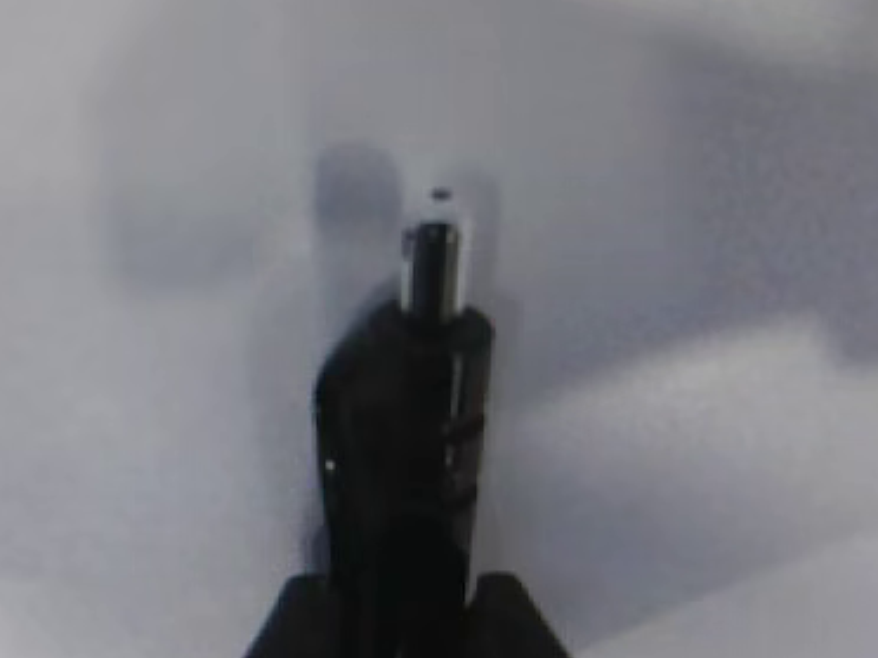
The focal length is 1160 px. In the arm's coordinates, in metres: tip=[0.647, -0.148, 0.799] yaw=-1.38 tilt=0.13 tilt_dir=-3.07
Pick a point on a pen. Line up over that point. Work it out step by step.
Pen: at (409, 555)
Where the gripper would land: (394, 610)
Error right in the picture ≈ 0.002 m
Error up in the picture ≈ 0.014 m
Picture right, in the arm's axes = (cos(yaw), sin(yaw)) = (cos(-1.38), sin(-1.38)) = (0.190, -0.982)
Picture up, in the arm's axes = (-sin(yaw), cos(yaw)) = (0.982, 0.190)
Move = error right * picture right + error up * picture up = 0.002 * (0.190, -0.982) + 0.014 * (0.982, 0.190) = (0.014, 0.001) m
New position = tip + move = (0.647, -0.148) + (0.014, 0.001) = (0.661, -0.147) m
Distance to move = sqrt(0.014^2 + 0.001^2) = 0.014 m
Lined up before moving (within 0.02 m)? 0.014 < 0.02, so yes
